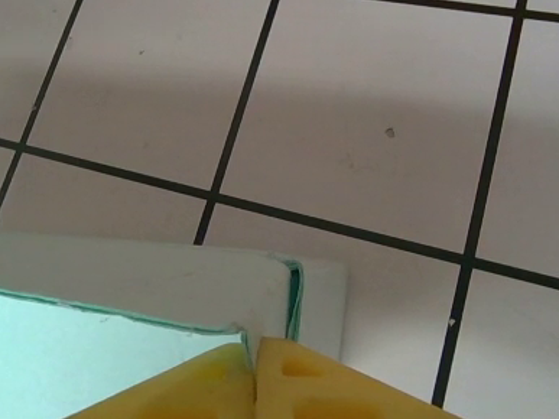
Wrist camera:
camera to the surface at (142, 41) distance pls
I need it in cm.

25.7 centimetres.

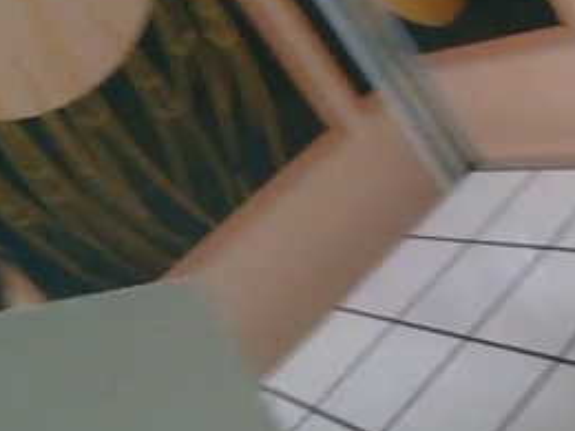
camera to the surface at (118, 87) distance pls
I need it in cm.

81.0 centimetres.

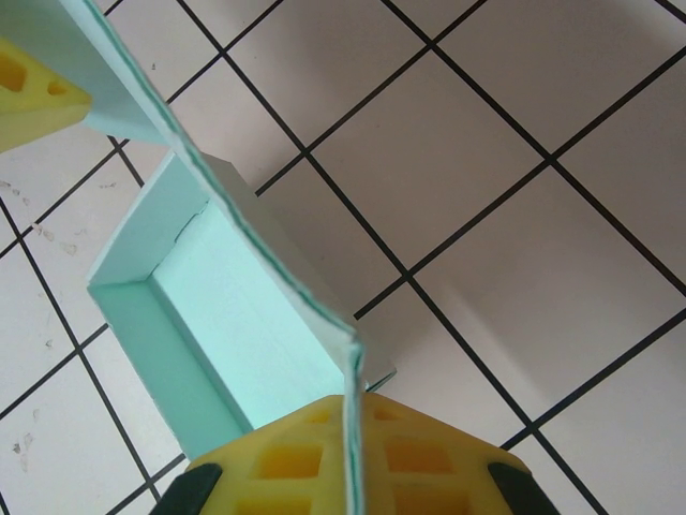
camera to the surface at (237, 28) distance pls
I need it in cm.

29.0 centimetres.

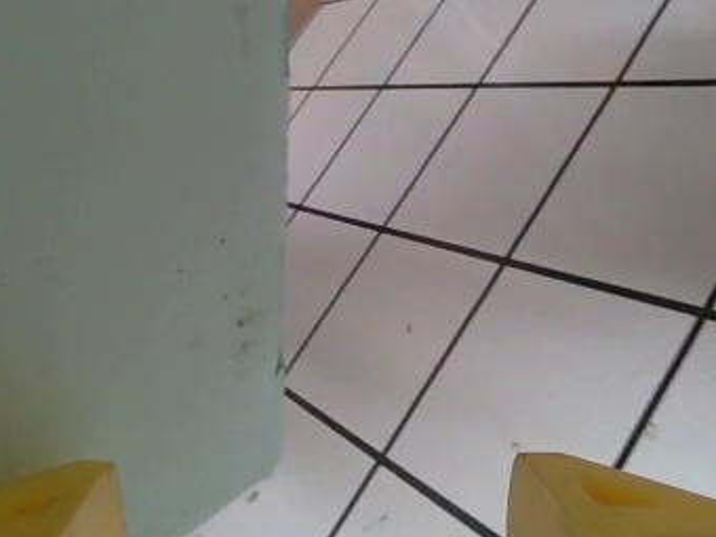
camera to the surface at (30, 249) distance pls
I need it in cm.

8.9 centimetres.

